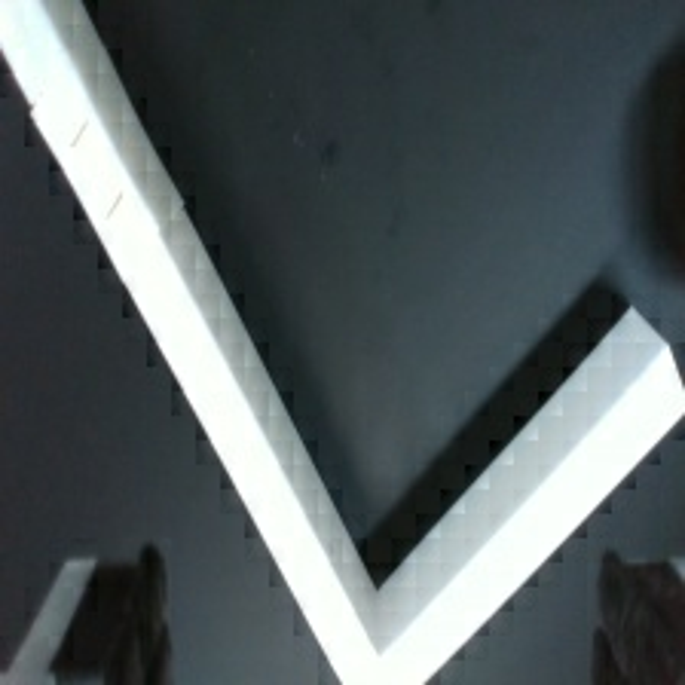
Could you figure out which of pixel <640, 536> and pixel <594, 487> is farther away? pixel <640, 536>
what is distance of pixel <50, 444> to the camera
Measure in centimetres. 25.0
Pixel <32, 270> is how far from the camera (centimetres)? 23.2
